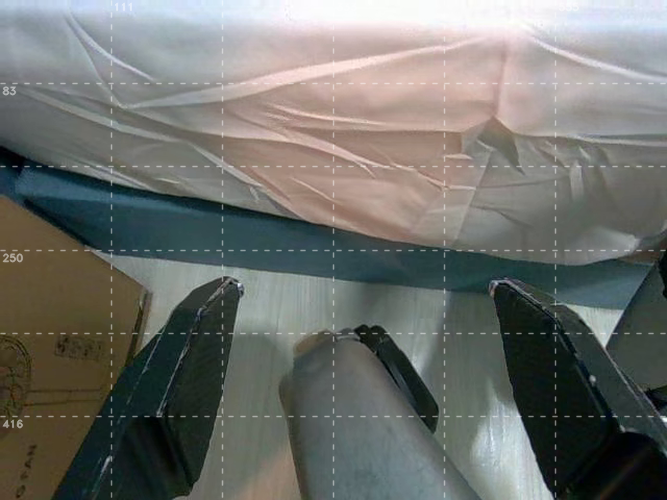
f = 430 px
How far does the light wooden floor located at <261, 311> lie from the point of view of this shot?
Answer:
Approximately 57.5 cm.
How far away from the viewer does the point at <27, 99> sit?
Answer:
Approximately 27.0 cm.
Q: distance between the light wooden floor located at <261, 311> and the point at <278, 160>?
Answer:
Approximately 33.9 cm.
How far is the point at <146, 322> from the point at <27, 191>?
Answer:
Approximately 21.7 cm.
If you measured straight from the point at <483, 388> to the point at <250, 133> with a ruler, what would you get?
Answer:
Approximately 45.0 cm.
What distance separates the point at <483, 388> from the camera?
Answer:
Approximately 54.4 cm.
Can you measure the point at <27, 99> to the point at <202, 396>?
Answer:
Approximately 28.5 cm.
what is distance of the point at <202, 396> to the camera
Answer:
Approximately 8.1 cm.
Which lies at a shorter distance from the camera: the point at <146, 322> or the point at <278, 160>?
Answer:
The point at <278, 160>.
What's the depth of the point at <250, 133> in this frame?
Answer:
Approximately 25.8 cm.
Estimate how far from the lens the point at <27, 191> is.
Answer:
Approximately 39.0 cm.
